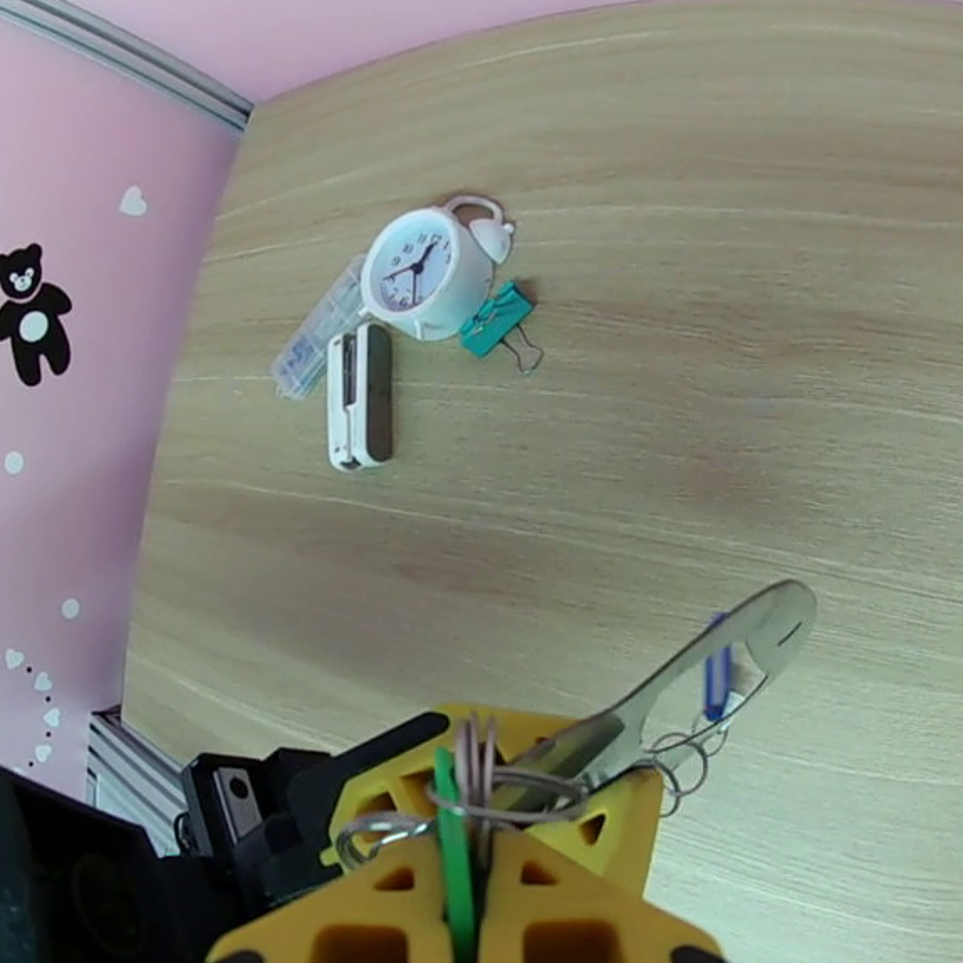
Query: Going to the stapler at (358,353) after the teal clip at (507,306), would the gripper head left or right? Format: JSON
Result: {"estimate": "left"}
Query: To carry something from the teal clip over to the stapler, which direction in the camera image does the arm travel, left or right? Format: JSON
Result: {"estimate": "left"}
